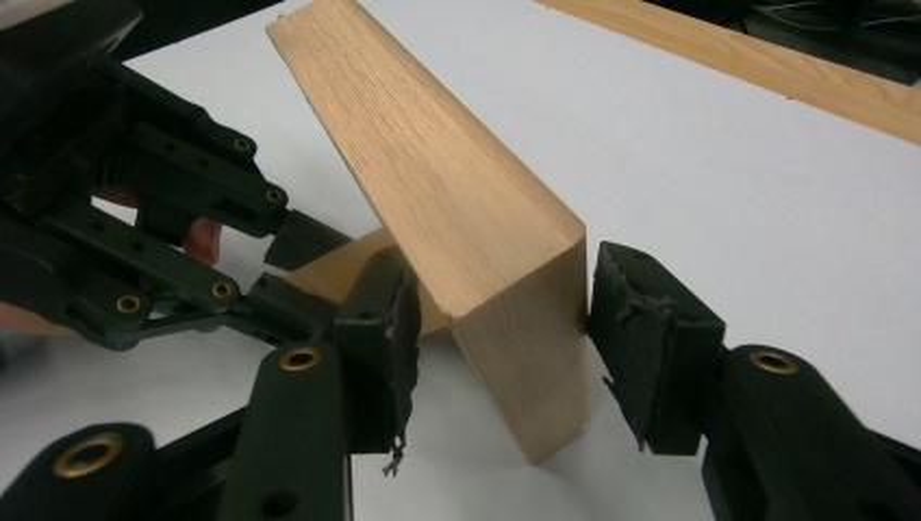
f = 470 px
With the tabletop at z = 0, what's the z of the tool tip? Roughly 8.8 centimeters.
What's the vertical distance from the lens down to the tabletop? Roughly 18.0 centimeters.
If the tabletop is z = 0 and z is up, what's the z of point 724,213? Roughly 0.0 centimeters.
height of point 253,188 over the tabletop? Roughly 7.5 centimeters.
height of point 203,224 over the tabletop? Roughly 6.2 centimeters.
